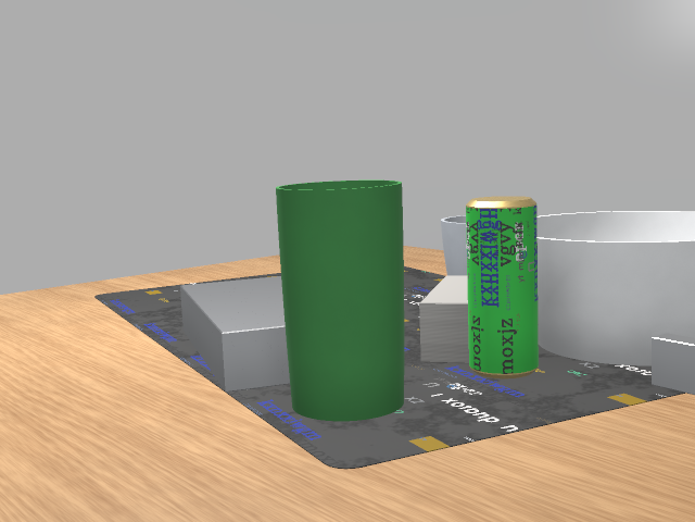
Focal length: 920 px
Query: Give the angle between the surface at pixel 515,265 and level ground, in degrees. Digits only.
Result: 90
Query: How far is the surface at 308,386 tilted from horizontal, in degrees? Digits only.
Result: 88
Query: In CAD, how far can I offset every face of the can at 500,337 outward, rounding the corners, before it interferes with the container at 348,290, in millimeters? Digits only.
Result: 69
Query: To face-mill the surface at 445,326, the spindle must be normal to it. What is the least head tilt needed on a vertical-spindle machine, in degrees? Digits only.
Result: 90
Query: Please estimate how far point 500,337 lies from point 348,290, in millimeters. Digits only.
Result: 150
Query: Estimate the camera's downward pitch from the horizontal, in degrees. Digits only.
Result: 9
